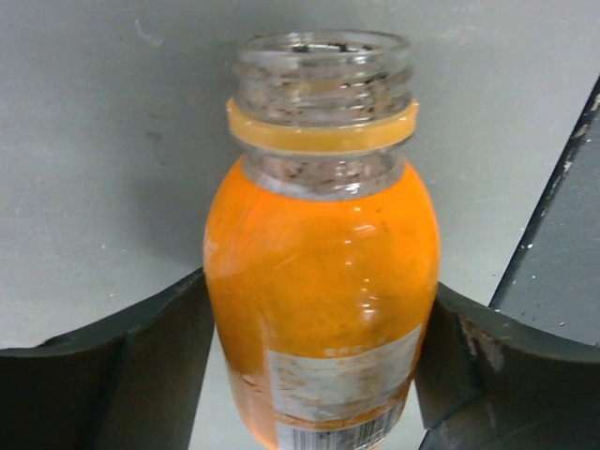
Operator: Where along the depth axis is the surface at <451, 69>, counting from the camera?
Robot: 10.4 cm
Operator: Where along the depth axis is the surface at <446, 400>, counting from the camera?
Robot: 9.1 cm
Operator: Where along the depth axis is the surface at <204, 74>, counting from the camera?
Robot: 10.5 cm
Operator: Where along the depth axis is the surface at <511, 365>, counting from the camera?
Robot: 6.4 cm
Operator: Where along the depth axis is the surface at <322, 205>, counting from the camera?
Robot: 7.2 cm
Operator: Where along the depth axis is the surface at <285, 181>, counting from the camera?
Robot: 7.1 cm
